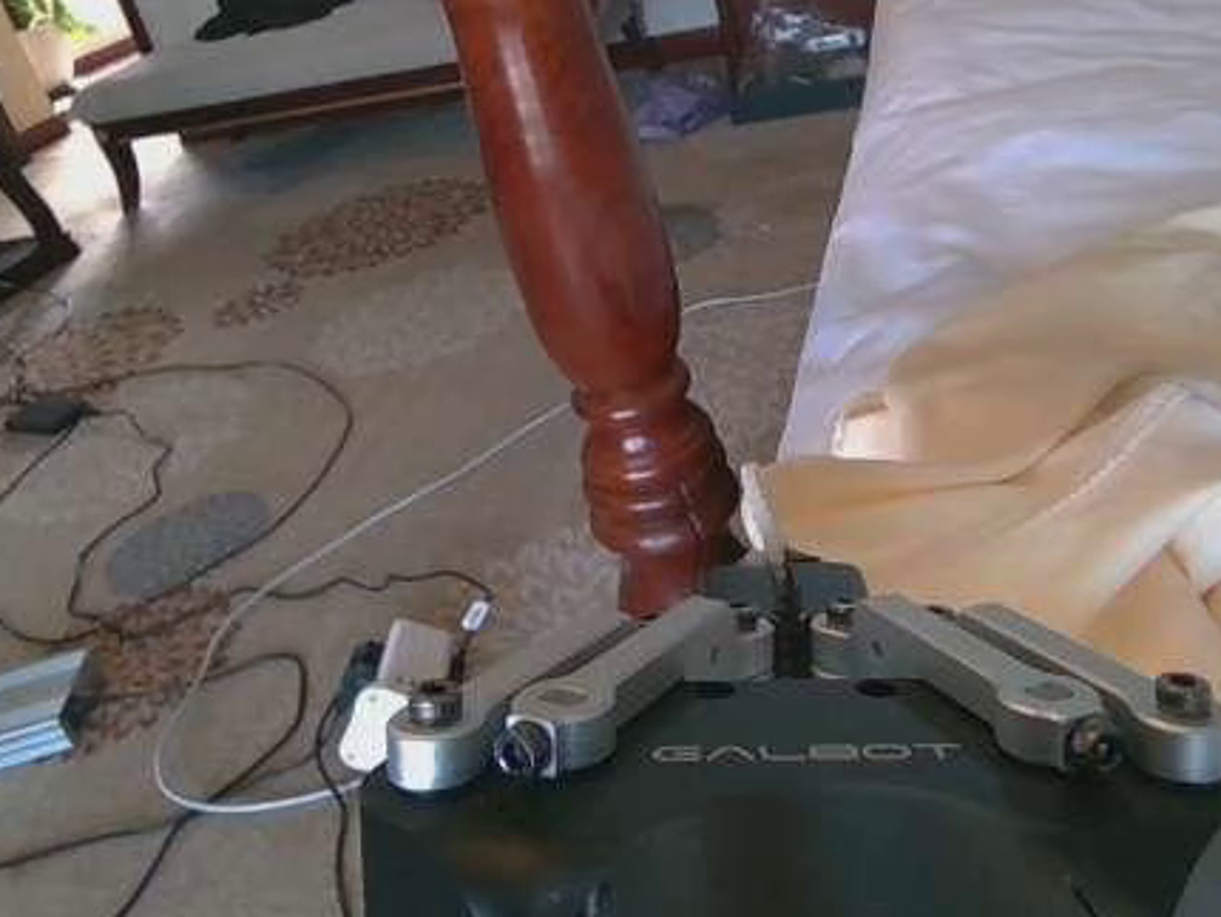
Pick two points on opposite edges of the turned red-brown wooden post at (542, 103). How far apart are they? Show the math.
Real span ≈ 7.9 cm
Edges: (479, 124), (611, 82)
Span in the image = sqrt((611 - 479)^2 + (124 - 82)^2) = 139 px
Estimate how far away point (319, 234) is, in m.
2.873
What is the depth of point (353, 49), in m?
3.141
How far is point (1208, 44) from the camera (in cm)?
79.8
